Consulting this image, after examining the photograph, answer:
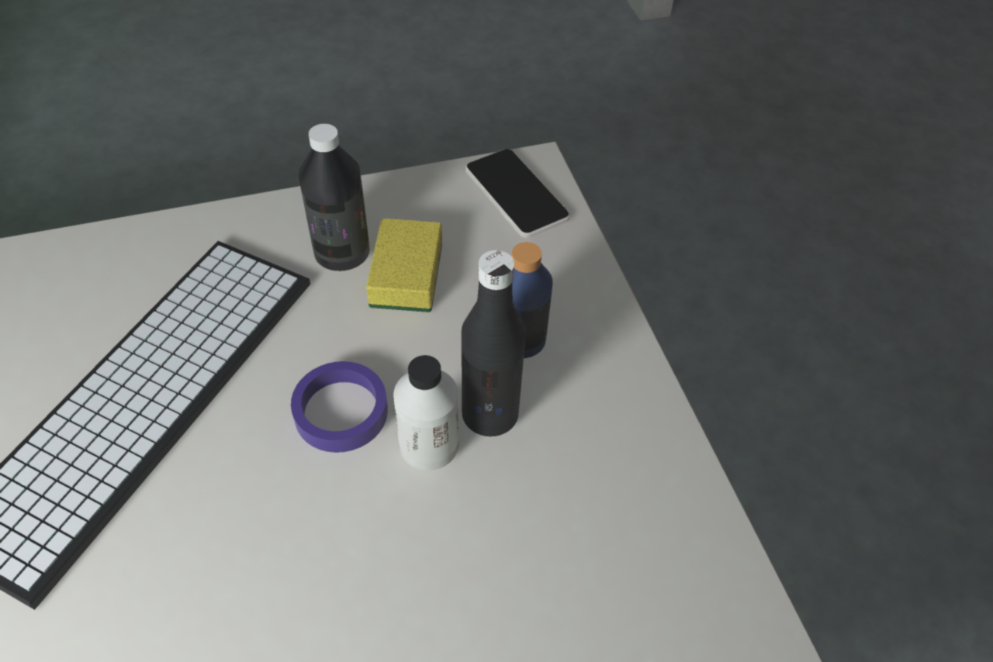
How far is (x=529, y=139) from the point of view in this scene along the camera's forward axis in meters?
2.286

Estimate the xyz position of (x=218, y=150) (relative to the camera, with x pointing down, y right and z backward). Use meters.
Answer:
(-0.457, -0.704, -2.224)

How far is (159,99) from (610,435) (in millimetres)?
1902

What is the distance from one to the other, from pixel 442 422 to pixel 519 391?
0.094 metres

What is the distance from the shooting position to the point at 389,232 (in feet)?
3.381

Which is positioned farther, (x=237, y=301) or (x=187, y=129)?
(x=187, y=129)

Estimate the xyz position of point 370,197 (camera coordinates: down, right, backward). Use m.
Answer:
(-0.170, -0.161, -1.119)

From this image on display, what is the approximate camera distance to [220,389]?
92.7 cm

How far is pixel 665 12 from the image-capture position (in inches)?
103.75

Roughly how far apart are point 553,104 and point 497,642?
6.036 feet

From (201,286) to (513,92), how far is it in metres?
1.578

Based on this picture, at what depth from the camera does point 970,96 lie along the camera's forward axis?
8.044 feet

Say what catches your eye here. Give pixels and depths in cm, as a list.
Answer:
- phone (517, 193): 111.9 cm

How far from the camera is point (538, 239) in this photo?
108.1cm

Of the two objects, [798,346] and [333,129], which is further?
[798,346]

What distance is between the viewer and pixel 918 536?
63.79 inches

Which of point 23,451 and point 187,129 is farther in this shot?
point 187,129

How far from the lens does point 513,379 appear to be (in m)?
0.837
